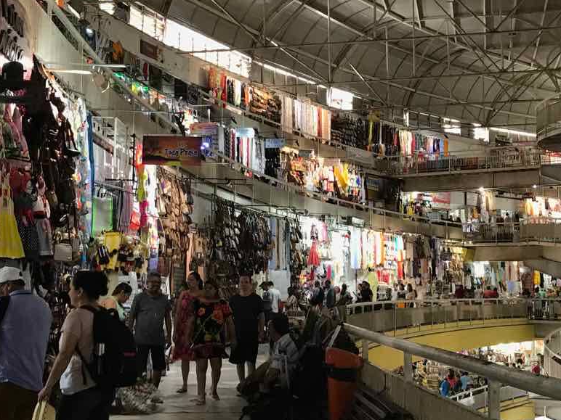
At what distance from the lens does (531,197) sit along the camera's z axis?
47716mm

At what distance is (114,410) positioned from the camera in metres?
9.59

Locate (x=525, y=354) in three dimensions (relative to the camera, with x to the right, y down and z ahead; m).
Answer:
(10.29, 6.06, 35.01)

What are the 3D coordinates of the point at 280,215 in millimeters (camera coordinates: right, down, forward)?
(1, 150, 22429)

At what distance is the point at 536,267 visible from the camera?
123 ft

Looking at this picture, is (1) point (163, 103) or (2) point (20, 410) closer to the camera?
(2) point (20, 410)

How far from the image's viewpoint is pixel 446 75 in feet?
131

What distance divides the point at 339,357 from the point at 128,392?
3.72 meters

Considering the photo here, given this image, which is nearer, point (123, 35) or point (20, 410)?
point (20, 410)

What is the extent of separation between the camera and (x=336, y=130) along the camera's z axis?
100ft

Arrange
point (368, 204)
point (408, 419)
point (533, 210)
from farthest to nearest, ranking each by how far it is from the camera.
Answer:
point (533, 210) → point (368, 204) → point (408, 419)

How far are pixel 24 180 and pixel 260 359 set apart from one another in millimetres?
9696

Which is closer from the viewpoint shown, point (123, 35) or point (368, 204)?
point (123, 35)

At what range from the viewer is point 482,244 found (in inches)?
1454

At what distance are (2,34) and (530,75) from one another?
41.3 m

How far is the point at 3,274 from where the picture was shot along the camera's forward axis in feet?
20.9

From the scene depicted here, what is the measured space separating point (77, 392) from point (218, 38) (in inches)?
1003

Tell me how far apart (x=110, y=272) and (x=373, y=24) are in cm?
2486

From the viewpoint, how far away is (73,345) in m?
5.42

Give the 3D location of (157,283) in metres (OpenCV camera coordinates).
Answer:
(-1.44, 0.86, 9.96)

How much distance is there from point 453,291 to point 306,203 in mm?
14922

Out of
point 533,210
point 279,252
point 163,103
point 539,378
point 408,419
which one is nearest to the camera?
point 539,378

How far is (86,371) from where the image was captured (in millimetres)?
5445
